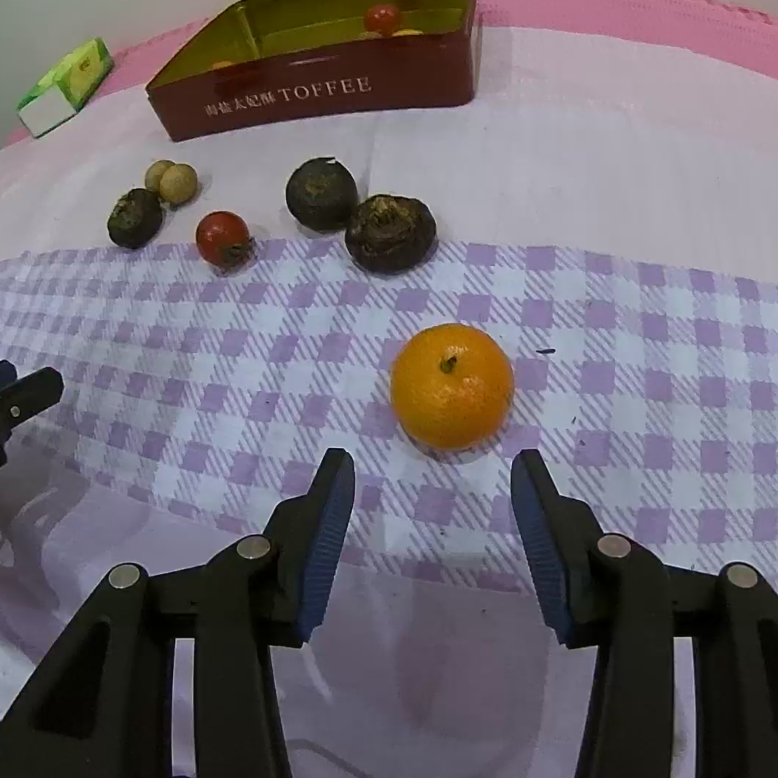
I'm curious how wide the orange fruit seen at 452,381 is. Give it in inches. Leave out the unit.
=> 1.5
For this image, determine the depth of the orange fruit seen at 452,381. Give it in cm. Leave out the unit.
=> 13.6
